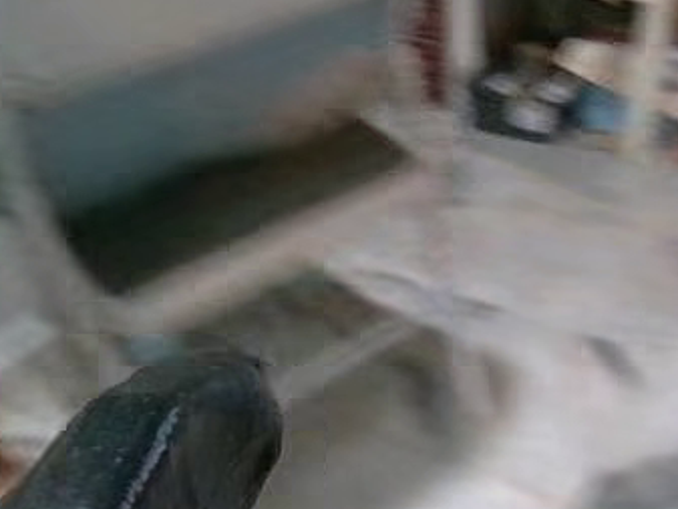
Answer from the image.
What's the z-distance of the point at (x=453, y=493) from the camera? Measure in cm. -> Around 97.0 cm.
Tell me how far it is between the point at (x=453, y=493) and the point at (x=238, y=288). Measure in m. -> Around 0.382 m.
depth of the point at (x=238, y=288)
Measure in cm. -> 81.8 cm.
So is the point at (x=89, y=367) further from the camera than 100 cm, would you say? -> No
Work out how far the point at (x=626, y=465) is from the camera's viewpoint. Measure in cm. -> It's roughly 96.3 cm from the lens.
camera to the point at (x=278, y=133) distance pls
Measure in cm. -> Estimated at 90.3 cm.
